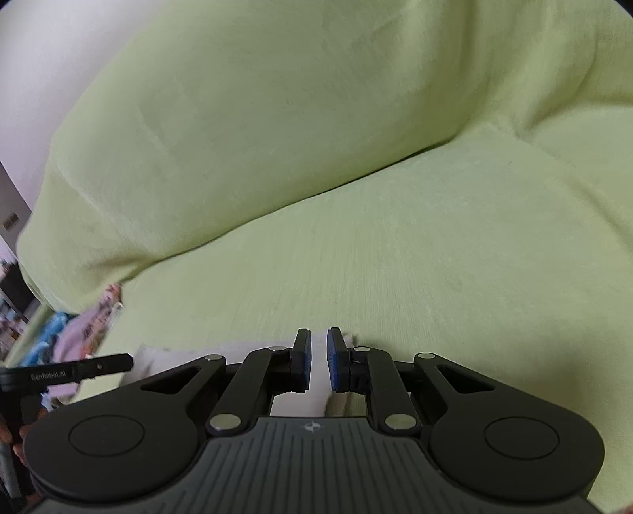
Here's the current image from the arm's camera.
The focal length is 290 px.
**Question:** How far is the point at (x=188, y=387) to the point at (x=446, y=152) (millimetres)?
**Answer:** They're about 405 mm apart.

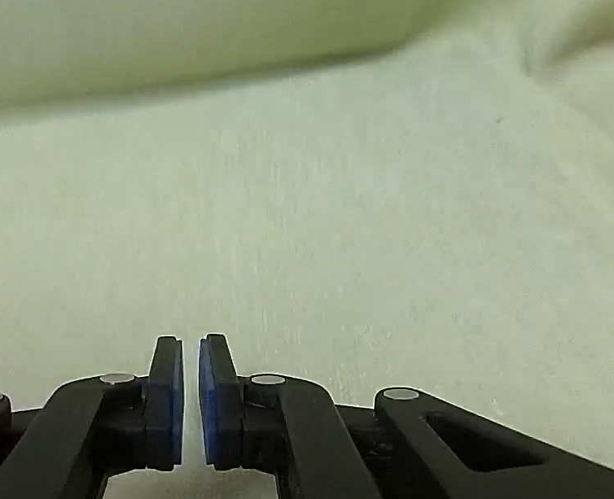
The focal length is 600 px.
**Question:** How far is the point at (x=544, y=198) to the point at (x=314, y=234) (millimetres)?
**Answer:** They're about 120 mm apart.

